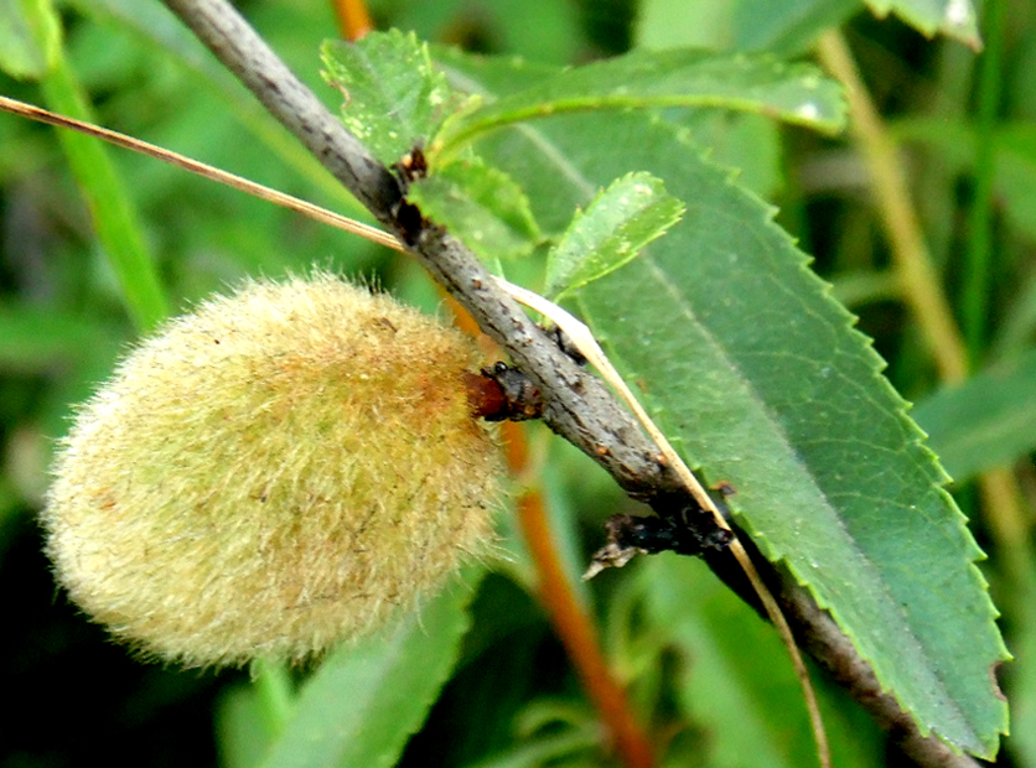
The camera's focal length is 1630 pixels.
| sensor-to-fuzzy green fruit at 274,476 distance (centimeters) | 7.4 |
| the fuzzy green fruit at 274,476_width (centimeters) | 1.7 |
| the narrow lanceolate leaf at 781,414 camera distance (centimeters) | 8.2 |
